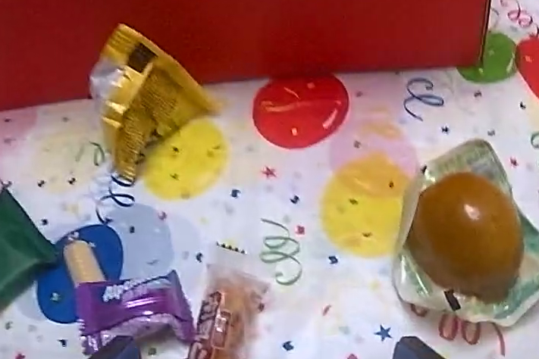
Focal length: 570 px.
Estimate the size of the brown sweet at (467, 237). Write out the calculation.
Physical span ≈ 4.0 cm
Endpoints: (452, 291), (484, 178)
Span in pixels = √((484 − 452)² + (291 − 178)²) = 117 px
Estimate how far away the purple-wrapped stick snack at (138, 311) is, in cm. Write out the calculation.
Physical span ≈ 4.0 cm
Endpoints: (78, 320), (189, 305)
Span in pixels = √((189 − 78)² + (320 − 305)²) = 112 px
Depth = focal length × physical span ÷ span in pixels = 570 × 4.0 ÷ 112 = 20.4 cm
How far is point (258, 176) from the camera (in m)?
0.236
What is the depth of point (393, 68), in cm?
26.0
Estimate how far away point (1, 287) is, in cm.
21.3
